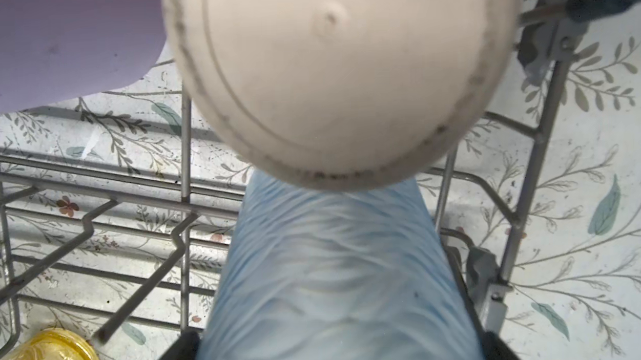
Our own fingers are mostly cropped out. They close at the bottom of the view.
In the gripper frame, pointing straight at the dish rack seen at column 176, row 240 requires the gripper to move down.
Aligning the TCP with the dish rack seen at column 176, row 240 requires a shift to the left.
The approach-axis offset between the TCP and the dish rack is 11.8 centimetres.
